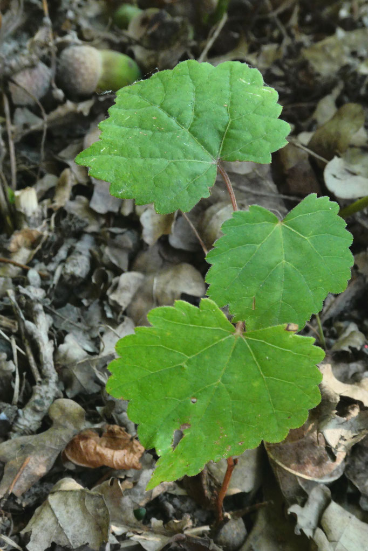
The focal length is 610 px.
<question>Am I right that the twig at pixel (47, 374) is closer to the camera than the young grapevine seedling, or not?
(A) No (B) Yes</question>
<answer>(A) No</answer>
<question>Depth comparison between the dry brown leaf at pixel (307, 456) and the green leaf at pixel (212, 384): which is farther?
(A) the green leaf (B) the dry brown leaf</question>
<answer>(B) the dry brown leaf</answer>
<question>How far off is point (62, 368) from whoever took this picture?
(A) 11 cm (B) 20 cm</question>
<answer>(B) 20 cm</answer>
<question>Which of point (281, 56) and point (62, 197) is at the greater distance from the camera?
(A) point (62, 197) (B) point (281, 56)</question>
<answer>(B) point (281, 56)</answer>
